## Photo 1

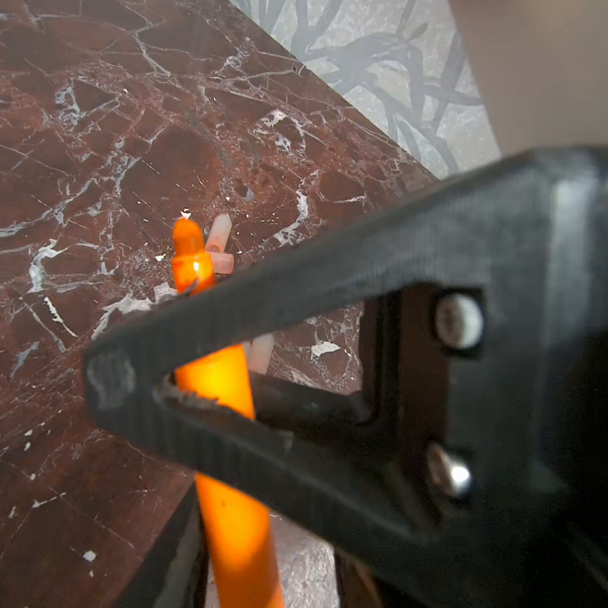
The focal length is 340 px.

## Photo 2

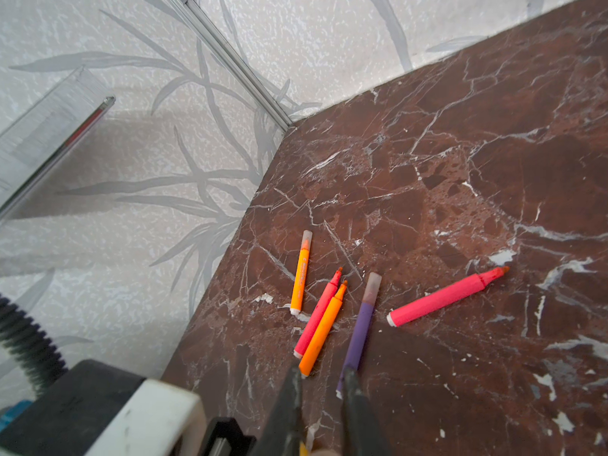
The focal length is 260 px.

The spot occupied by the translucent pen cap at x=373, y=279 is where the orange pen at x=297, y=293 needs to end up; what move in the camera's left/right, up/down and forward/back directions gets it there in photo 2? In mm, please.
98 to the right, 32 up, 69 back
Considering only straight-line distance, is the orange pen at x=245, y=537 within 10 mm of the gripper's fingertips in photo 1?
no
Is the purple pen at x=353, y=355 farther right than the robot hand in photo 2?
yes
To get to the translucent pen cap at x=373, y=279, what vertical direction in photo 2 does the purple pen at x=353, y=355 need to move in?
up
